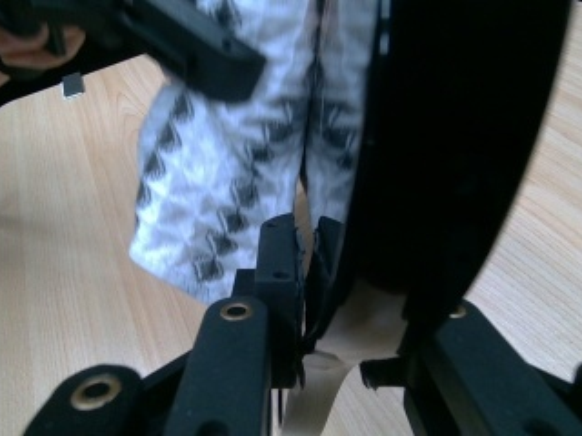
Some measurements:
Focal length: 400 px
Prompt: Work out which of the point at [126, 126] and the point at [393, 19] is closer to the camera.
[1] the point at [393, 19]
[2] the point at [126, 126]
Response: 1

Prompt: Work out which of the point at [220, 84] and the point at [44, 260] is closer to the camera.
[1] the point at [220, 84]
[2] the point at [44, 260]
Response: 1

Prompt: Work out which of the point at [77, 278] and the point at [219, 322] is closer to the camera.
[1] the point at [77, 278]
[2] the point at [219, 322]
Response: 2

